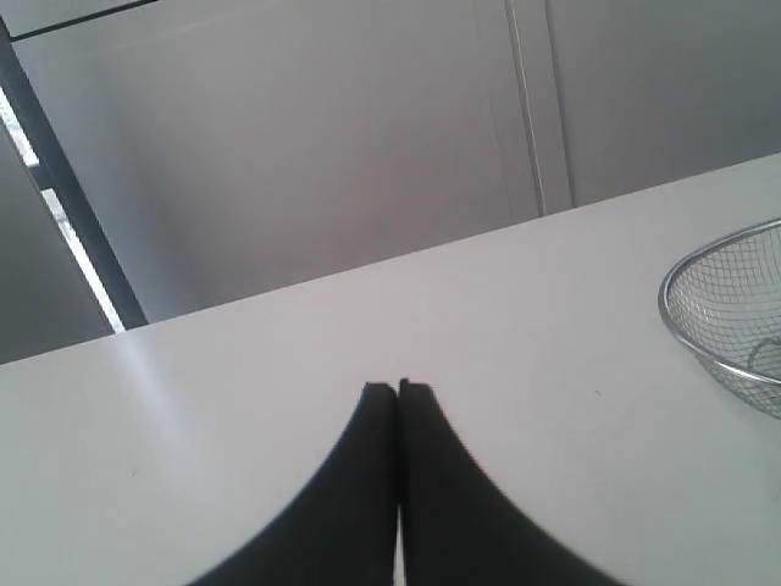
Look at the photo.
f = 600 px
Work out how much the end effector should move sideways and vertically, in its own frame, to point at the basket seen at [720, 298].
Move the gripper 238 mm to the right and 104 mm down.

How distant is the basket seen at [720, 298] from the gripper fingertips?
Distance is 399 mm.

